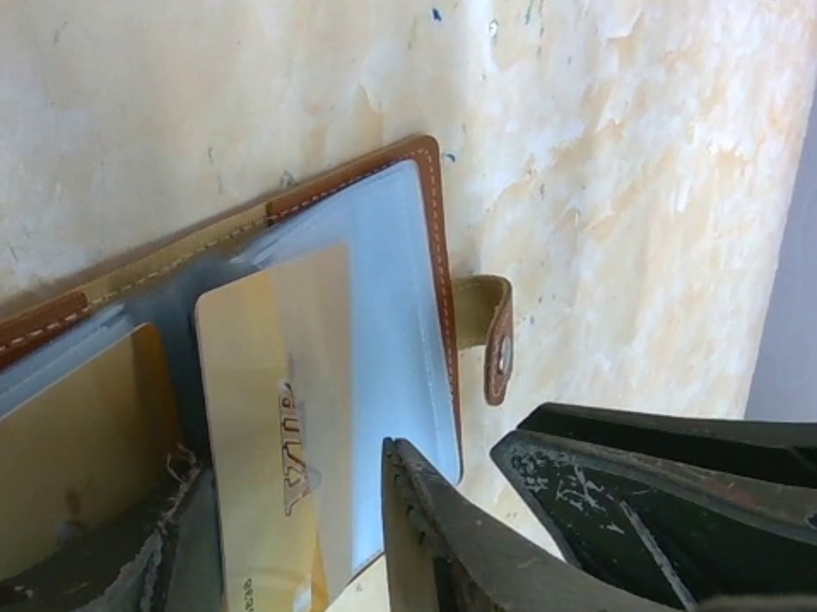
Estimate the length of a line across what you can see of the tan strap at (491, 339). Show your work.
Physical size ≈ 1.5 cm
Opposite edges: (457, 341), (513, 338)
Apparent size = √((513 − 457)² + (341 − 338)²) = 56 px
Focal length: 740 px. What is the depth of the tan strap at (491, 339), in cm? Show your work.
Distance from the camera = focal length × physical size / apparent size = 740 × 1.5 / 56 = 19.8 cm
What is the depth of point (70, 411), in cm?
11.8
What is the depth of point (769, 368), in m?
0.58
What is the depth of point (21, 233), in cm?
11.4
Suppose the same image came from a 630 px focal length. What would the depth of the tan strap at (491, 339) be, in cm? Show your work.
Distance from the camera = focal length × physical size / apparent size = 630 × 1.5 / 56 = 16.9 cm
